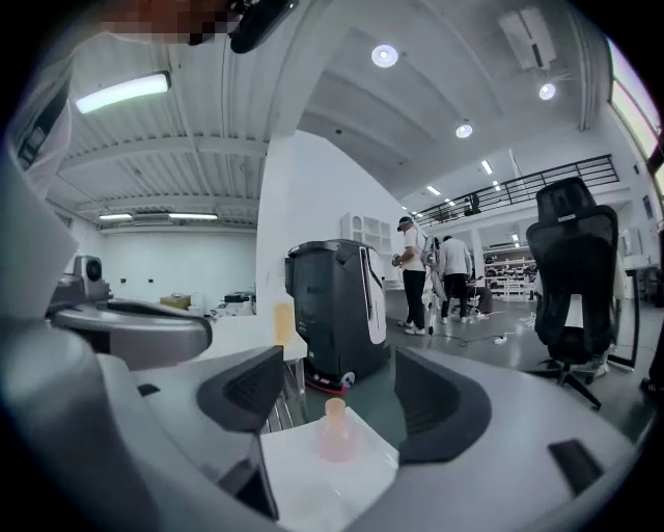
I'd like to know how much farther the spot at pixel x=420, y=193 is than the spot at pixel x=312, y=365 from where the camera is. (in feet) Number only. 15.9
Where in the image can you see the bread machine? bread machine not visible
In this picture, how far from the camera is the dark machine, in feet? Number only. 3.2
